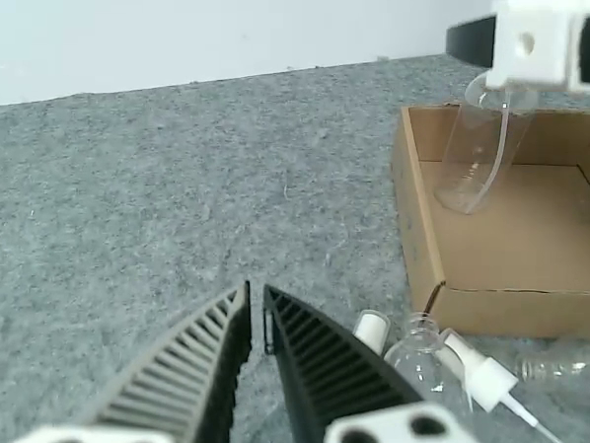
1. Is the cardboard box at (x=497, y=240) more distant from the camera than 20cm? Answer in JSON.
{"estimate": true}
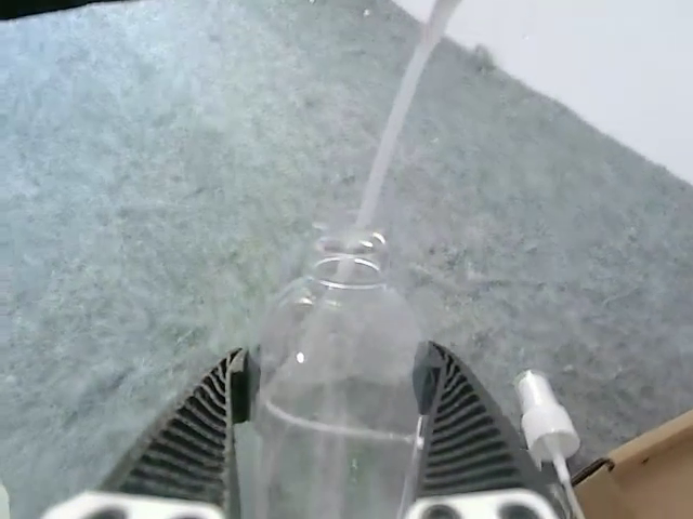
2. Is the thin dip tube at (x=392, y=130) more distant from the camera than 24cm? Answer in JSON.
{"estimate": true}
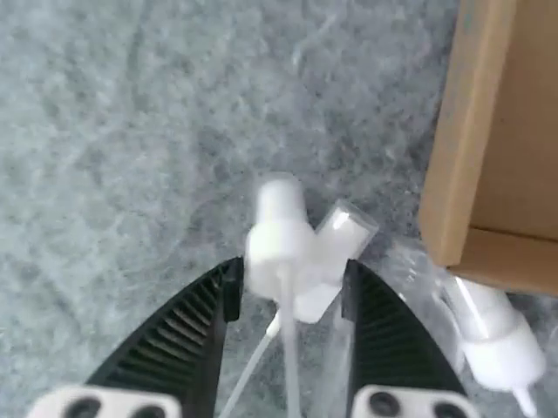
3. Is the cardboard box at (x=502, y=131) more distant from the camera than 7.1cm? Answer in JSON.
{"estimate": true}
